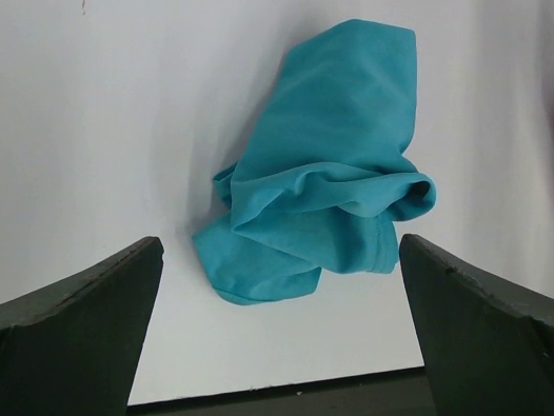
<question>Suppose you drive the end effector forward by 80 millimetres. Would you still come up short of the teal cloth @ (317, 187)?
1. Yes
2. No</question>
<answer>1</answer>
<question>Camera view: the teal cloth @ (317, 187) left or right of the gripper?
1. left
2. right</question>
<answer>2</answer>
